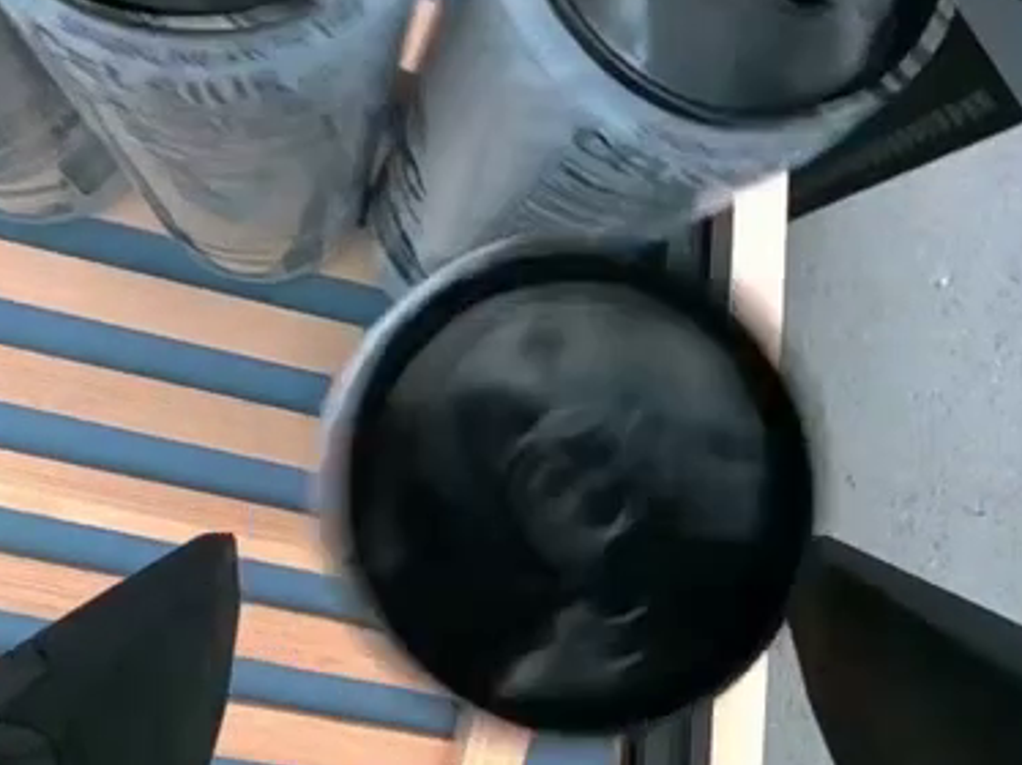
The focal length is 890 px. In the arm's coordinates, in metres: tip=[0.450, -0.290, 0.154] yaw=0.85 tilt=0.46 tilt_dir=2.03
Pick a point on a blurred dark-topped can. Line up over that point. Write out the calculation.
Blurred dark-topped can: pixel (567, 487)
Spot straight below the gripper: (520, 577)
Offset right in the image ≈ 0.001 m
Offset up in the image ≈ 0.010 m
Image right, in the arm's axes = (cos(yaw), sin(yaw)) = (cos(0.85), sin(0.85)) = (0.660, 0.751)
Image up, in the arm's axes = (-sin(yaw), cos(yaw)) = (-0.751, 0.660)
Move = offset right · image right + offset up · image up = 0.001 · (0.660, 0.751) + 0.010 · (-0.751, 0.660) = (-0.007, 0.007) m
New position = tip + move = (0.450, -0.290) + (-0.007, 0.007) = (0.443, -0.283) m
Distance to move = √((-0.007)² + 0.007²) = 0.010 m
Already lined up (within 0.02 m)? 0.010 < 0.02, so yes
